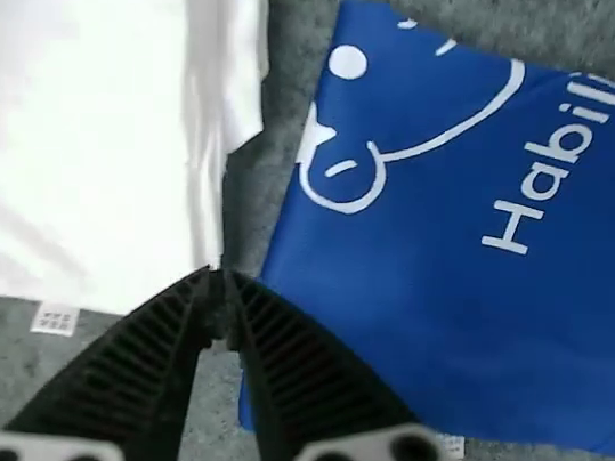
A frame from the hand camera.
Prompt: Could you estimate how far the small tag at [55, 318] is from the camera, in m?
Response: 0.204 m

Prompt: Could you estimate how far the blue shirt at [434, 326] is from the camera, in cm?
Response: 19.2 cm

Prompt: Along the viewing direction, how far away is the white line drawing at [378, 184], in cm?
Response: 17.4 cm

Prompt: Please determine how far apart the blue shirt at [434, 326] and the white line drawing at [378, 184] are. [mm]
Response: 60 mm

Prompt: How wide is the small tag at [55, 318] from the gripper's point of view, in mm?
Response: 17 mm

